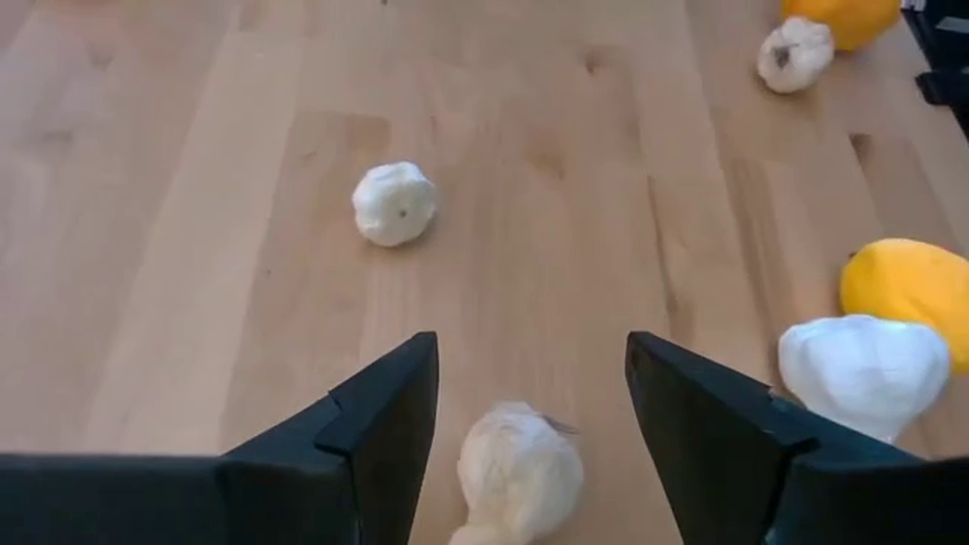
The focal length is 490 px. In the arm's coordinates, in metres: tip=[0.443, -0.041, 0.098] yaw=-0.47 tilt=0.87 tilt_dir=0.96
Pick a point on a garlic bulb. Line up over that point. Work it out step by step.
Garlic bulb: at (520, 473)
Spot straight below the gripper: (488, 425)
Error right in the image ≈ 0.009 m
Error up in the image ≈ -0.016 m
Image right, in the arm's axes = (cos(yaw), sin(yaw)) = (cos(-0.47), sin(-0.47)) = (0.892, -0.453)
Image up, in the arm's axes = (-sin(yaw), cos(yaw)) = (0.453, 0.892)
Move = error right × image right + error up × image up = 0.009 × (0.892, -0.453) + (-0.016) × (0.453, 0.892) = (0.001, -0.018) m
New position = tip + move = (0.443, -0.041) + (0.001, -0.018) = (0.444, -0.059) m
Length of the move = √(0.001² + (-0.018)²) = 0.018 m
Lined up already (within 0.02 m)? 0.018 < 0.02, so yes
